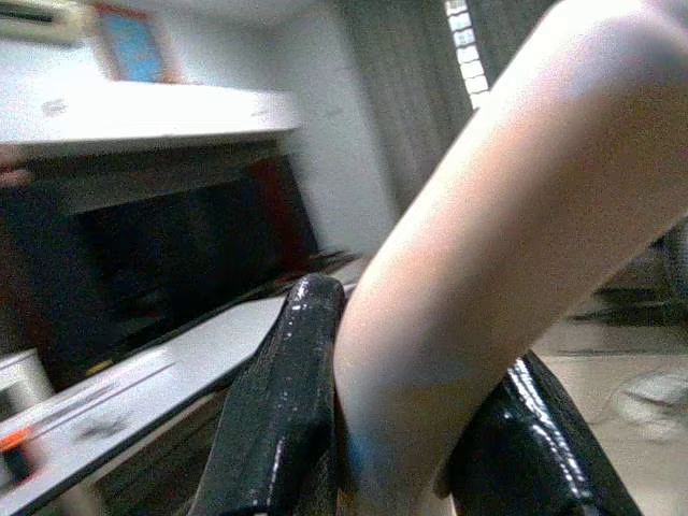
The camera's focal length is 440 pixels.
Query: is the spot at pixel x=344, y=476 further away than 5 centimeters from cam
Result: Yep.
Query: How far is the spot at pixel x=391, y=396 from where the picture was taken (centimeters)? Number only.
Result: 6.0
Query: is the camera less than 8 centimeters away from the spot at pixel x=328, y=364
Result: Yep.
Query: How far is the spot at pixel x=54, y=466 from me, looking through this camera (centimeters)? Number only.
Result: 86.9
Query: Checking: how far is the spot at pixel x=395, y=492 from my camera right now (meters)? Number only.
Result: 0.066
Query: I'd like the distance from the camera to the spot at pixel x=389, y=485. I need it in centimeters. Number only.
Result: 6.5
